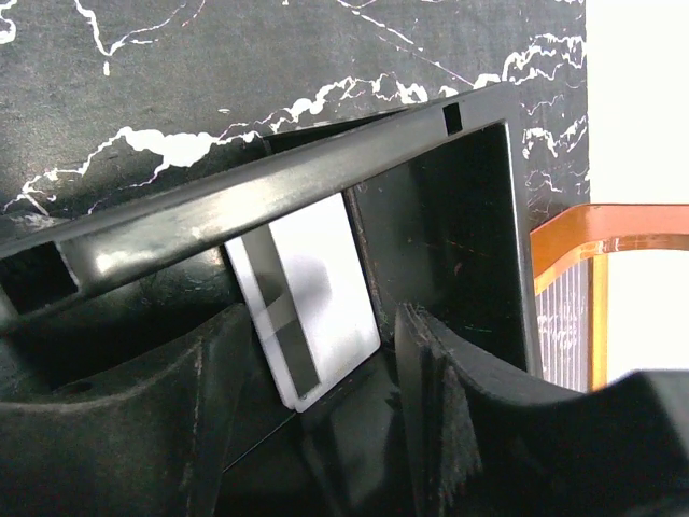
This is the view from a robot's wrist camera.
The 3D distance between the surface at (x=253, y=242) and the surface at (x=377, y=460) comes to 92 mm.
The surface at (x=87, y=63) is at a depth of 117 mm.
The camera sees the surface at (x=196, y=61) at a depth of 137 mm.
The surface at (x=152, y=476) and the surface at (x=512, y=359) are 122 mm apart.
